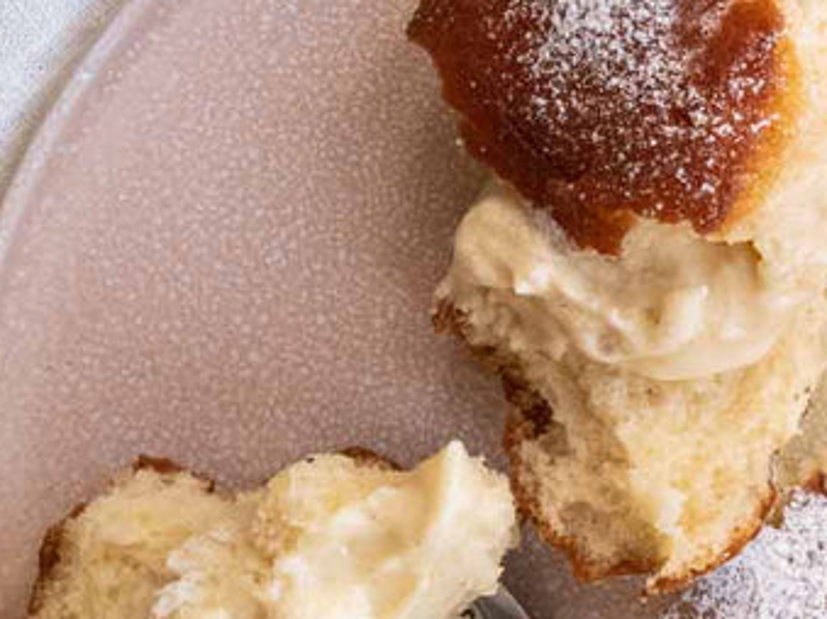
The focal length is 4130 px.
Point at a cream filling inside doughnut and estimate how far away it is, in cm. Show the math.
Pixel: (615, 293)
Edges: (447, 271), (818, 303)
Size in the image = sqrt((818 - 447)^2 + (303 - 271)^2) = 372 px
Actual size: about 4.8 cm
Distance from the camera = focal length * actual size / size in the image = 4130 * 4.8 / 372 = 53.3 cm
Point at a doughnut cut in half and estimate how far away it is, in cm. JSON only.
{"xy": [701, 149], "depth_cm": 51.8}
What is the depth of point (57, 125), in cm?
56.3
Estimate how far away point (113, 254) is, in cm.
56.7
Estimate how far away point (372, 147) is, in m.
0.568
